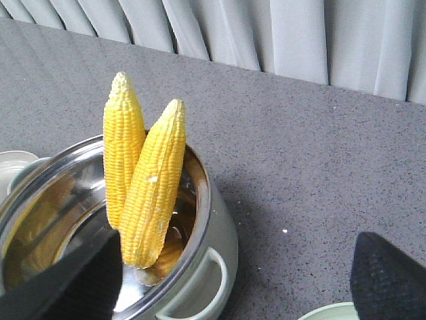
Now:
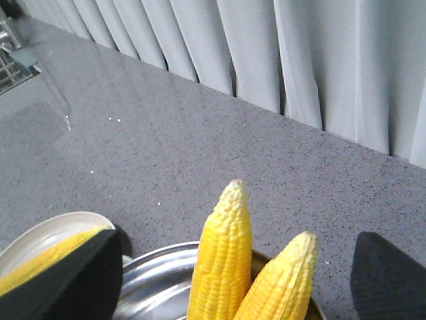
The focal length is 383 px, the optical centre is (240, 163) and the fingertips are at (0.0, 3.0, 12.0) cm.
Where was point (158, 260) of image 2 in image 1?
[79, 151]
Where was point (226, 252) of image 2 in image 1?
[123, 123]
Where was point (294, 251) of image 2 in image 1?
[169, 111]
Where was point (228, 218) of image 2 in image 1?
[120, 99]
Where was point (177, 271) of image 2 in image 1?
[97, 157]
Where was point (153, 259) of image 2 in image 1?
[74, 151]
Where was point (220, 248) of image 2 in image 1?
[118, 120]
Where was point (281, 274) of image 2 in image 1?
[162, 126]
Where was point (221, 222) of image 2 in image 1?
[115, 102]
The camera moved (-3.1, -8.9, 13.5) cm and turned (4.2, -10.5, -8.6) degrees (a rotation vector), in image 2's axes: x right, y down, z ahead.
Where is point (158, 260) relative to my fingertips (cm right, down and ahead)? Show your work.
Same point in image 1: (79, 151)
Lens distortion: small
With the camera's turn undone = (79, 151) rotated by (-4.2, 10.5, 8.6) degrees = (158, 161)
Disparity in y = 161 − 260 = -99 px
Pixels from centre = 161 − 163 = -2 px
Depth = (focal length × move down − pixels from centre × move ahead) ÷ disparity = (383 × (-8.9) − (-2) × 13.5) ÷ (-99) = (-3408.7 − (-27)) ÷ (-99) = -3381.7 ÷ (-99) = 34.2 cm
Right of the camera = (x − centre x) × depth ÷ focal length = (158 − 240) × 34.2 ÷ 383 = -7.3 cm
Down from the camera = (y − centre y) × depth ÷ focal length = (260 − 163) × 34.2 ÷ 383 = 8.7 cm
From the fingertips = (right, down, depth) − fingertips = (-7.3, 8.7, 34.2) − (0.0, 3.0, 12.0) = (-7.3, 5.7, 22.2) cm
Between the fingers? no
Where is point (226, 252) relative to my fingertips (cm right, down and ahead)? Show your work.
Same point in image 1: (123, 123)
Lens distortion: small
With the camera's turn undone = (123, 123) rotated by (-4.2, 10.5, 8.6) degrees = (202, 141)
Disparity in y = 141 − 252 = -111 px
Pixels from centre = 141 − 163 = -22 px
Depth = (focal length × move down − pixels from centre × move ahead) ÷ disparity = (383 × (-8.9) − (-22) × 13.5) ÷ (-111) = (-3408.7 − (-297)) ÷ (-111) = -3111.7 ÷ (-111) = 28.0 cm
Right of the camera = (x − centre x) × depth ÷ focal length = (226 − 240) × 28.0 ÷ 383 = -1.0 cm
Down from the camera = (y − centre y) × depth ÷ focal length = (252 − 163) × 28.0 ÷ 383 = 6.5 cm
From the fingertips = (right, down, depth) − fingertips = (-1.0, 6.5, 28.0) − (0.0, 3.0, 12.0) = (-1.0, 3.5, 16.0) cm
Between the fingers? no
